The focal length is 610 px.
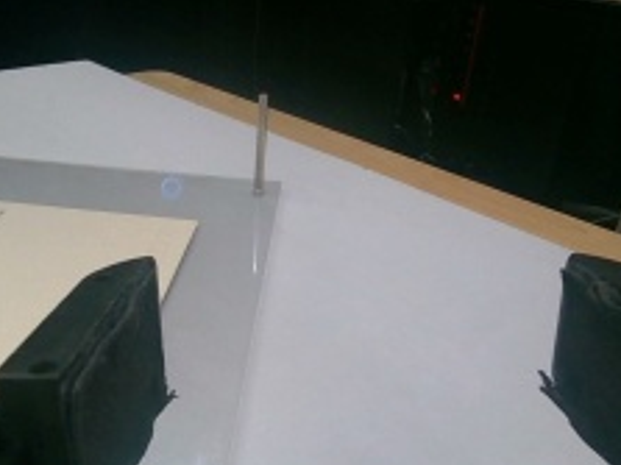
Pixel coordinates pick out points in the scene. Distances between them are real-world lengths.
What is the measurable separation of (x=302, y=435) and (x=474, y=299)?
139mm

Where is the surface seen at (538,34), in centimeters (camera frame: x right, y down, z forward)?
(62.7, -54.2, 168.3)

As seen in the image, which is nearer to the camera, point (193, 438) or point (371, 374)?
point (193, 438)

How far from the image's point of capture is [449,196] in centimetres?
49.6

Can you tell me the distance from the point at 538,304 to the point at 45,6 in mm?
1054

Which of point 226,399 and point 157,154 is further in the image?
point 157,154

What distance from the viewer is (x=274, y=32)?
63.16 inches

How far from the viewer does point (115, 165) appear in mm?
437

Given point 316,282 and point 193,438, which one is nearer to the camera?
point 193,438

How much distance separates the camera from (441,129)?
2.067m

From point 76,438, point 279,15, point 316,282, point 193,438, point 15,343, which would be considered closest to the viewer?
point 76,438

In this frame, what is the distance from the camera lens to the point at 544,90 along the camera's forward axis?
1.685 m

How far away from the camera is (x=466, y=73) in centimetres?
203.8

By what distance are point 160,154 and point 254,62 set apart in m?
1.224

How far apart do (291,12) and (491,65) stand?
72.9 cm

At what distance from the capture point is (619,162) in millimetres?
1867

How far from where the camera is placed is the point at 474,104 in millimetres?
2061

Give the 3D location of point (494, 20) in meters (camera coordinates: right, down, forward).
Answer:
(0.573, -0.659, 1.914)

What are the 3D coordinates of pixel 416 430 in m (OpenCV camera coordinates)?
(0.042, 0.078, 0.236)

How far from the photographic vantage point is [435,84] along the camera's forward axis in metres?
2.015

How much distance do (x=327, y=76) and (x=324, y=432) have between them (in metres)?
1.566

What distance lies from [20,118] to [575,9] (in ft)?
2.895

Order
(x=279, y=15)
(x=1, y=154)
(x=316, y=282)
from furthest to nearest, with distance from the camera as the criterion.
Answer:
1. (x=279, y=15)
2. (x=1, y=154)
3. (x=316, y=282)
